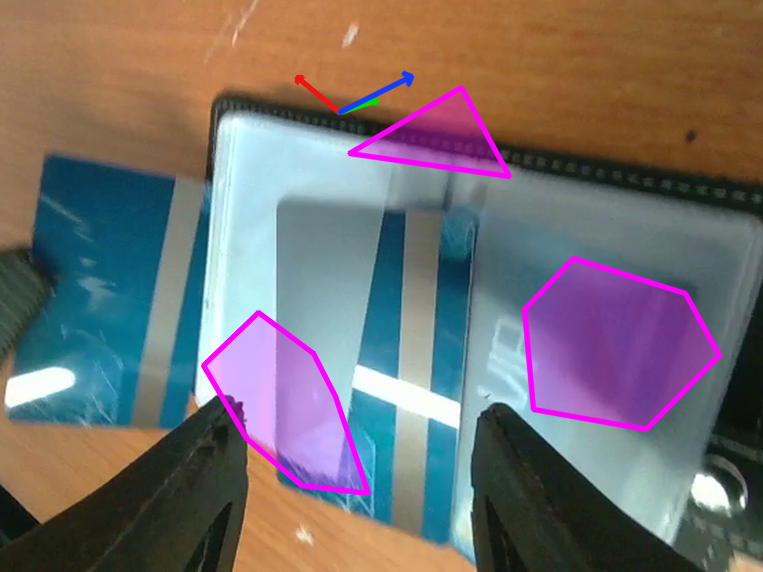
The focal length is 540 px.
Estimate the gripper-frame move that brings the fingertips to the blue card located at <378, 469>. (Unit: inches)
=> 0.2 in right, 1.8 in down and 1.1 in forward
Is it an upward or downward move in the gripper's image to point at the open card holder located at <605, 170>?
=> up
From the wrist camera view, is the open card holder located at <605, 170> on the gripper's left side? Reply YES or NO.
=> NO
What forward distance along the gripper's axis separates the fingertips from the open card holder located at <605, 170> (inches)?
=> roughly 1.4 in
